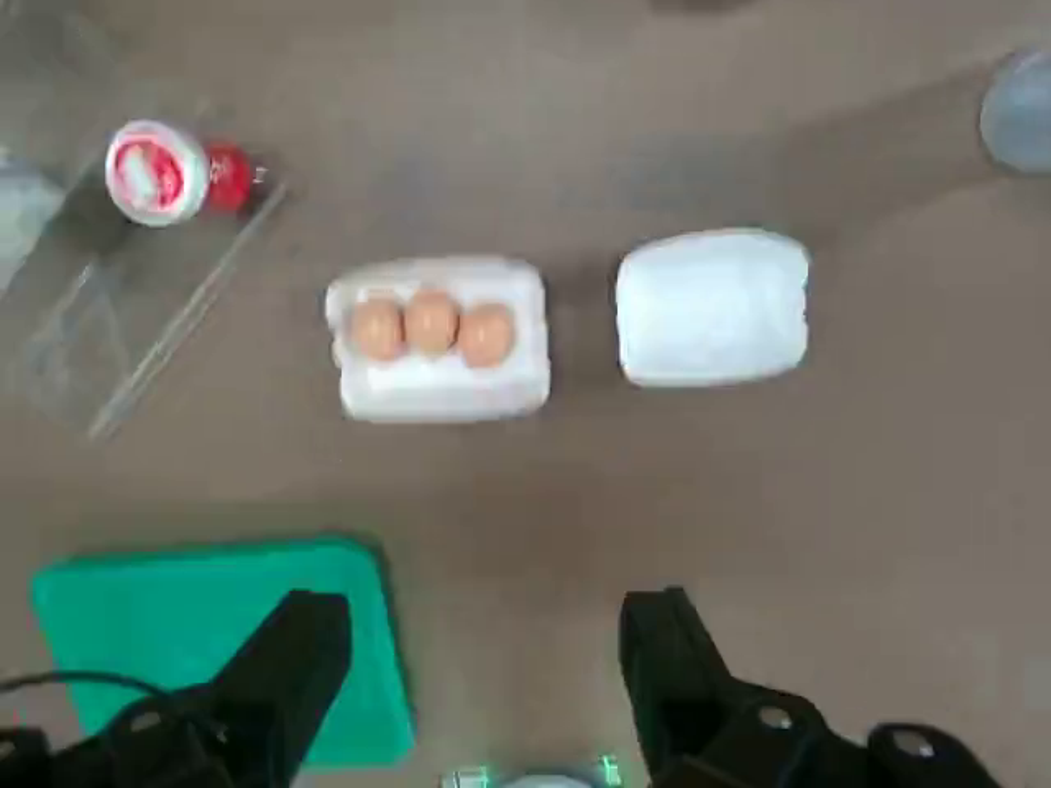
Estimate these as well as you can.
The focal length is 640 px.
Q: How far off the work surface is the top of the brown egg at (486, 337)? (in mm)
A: Its top is 34 mm up.
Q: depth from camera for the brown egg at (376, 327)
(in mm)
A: Around 499 mm.
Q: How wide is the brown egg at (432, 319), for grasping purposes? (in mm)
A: 41 mm wide.
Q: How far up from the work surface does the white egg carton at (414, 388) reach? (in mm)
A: It stands 26 mm high.
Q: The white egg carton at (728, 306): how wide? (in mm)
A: I'd say 145 mm.
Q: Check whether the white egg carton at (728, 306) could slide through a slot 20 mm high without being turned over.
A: no
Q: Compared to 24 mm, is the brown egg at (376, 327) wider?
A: yes
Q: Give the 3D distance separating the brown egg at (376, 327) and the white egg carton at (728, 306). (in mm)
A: roughly 276 mm
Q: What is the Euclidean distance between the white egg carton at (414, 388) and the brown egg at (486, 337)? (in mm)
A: I get 80 mm.
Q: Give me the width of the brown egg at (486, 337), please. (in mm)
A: Best guess: 45 mm.
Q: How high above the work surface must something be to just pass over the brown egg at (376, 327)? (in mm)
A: Its top is 32 mm up.
